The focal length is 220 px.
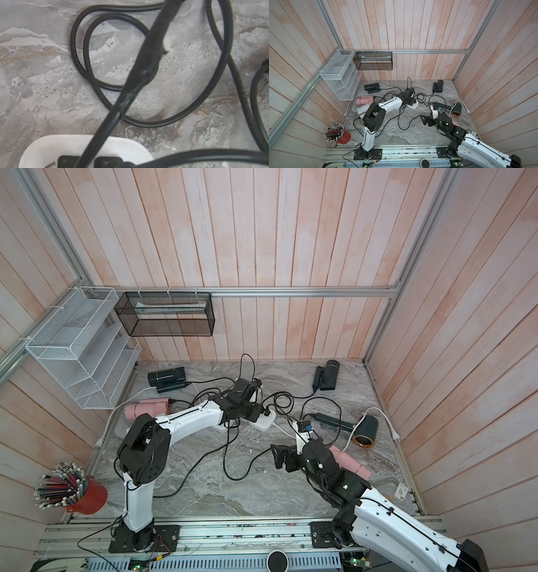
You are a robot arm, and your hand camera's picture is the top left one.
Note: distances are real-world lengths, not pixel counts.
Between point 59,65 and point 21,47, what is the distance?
0.035 metres

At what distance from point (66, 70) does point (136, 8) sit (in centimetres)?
8.6

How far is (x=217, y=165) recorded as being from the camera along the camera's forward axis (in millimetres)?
204

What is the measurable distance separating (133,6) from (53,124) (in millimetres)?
126

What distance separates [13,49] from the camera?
174mm

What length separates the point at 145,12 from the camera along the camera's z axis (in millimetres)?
233

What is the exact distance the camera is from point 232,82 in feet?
0.785

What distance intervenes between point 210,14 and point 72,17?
12.9 centimetres

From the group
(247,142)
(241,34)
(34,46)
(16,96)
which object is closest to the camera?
(16,96)

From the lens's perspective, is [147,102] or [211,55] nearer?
[147,102]

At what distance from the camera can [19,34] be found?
0.591ft

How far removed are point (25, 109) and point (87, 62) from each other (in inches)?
2.47

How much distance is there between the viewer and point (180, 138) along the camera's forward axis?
0.657 feet

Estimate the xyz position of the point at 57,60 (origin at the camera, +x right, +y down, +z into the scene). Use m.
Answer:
(-0.065, -0.019, 0.184)

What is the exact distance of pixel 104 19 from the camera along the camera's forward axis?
20.8 cm

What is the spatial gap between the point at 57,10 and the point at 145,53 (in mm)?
144

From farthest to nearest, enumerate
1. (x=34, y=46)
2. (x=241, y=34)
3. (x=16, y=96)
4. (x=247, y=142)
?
(x=241, y=34), (x=247, y=142), (x=34, y=46), (x=16, y=96)

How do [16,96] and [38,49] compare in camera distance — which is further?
[38,49]

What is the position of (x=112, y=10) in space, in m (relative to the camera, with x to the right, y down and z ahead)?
(-0.023, -0.061, 0.218)

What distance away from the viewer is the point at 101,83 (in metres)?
0.186

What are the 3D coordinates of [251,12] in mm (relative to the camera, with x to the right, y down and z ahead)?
(105, -60, 276)

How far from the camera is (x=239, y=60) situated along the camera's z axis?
0.821ft
